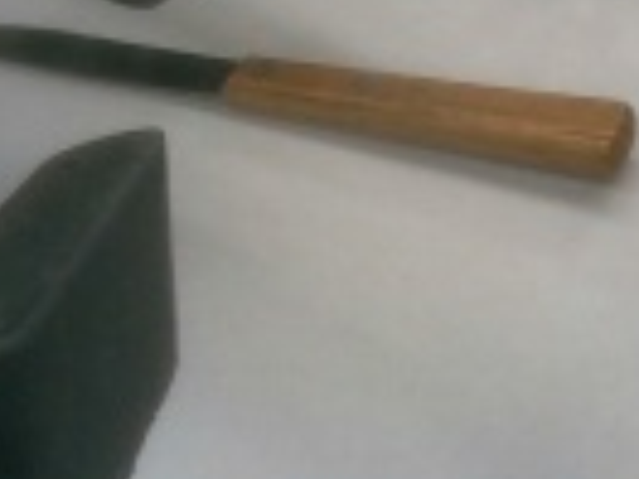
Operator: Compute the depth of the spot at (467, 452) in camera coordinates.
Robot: Depth: 19.0 centimetres.
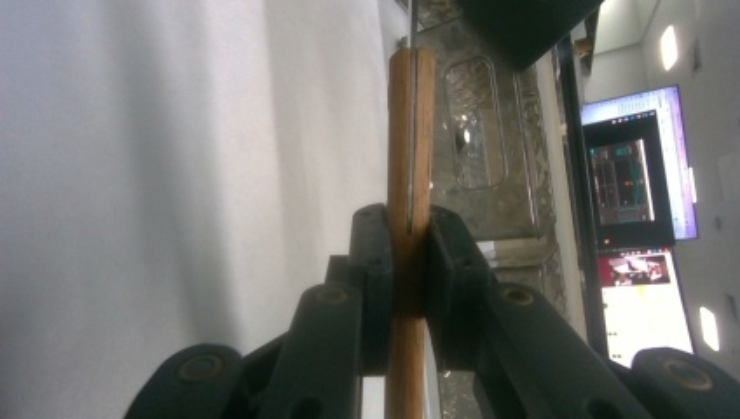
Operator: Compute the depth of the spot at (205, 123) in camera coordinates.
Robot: Depth: 11.8 centimetres.
